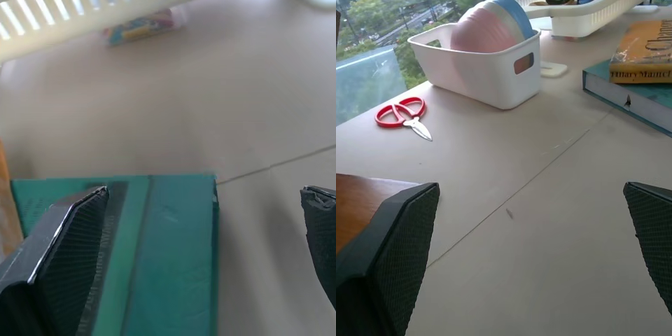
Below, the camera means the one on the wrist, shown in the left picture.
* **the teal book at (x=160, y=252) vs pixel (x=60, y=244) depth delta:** 42mm
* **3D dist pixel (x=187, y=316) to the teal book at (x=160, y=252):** 25mm
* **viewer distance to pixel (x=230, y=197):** 136mm
